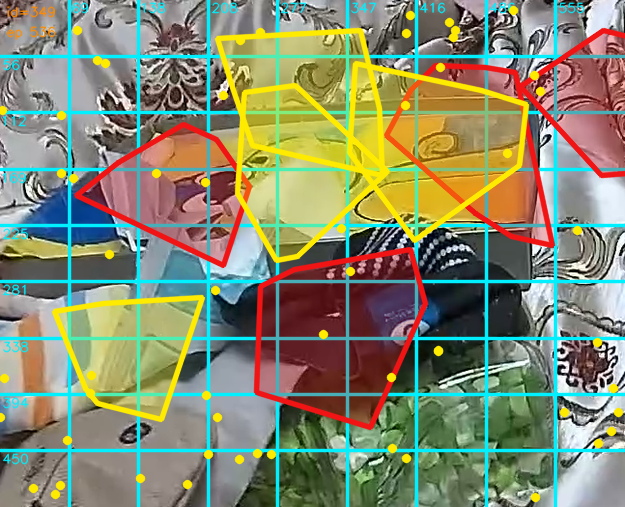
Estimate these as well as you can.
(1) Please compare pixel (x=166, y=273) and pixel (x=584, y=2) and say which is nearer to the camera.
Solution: Pixel (x=166, y=273) is closer to the camera.
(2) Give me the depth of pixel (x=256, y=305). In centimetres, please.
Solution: I'd say 26.7 centimetres.
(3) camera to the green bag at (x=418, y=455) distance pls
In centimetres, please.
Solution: I'd say 23.7 centimetres.
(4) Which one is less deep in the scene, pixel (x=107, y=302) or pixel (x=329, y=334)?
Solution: Closer: pixel (x=329, y=334)
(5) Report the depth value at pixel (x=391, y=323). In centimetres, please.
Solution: The camera is 24.0 centimetres from pixel (x=391, y=323).
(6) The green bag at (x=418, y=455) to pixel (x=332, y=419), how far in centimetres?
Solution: roughly 3.4 centimetres
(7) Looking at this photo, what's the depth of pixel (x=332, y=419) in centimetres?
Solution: Around 25.3 centimetres.
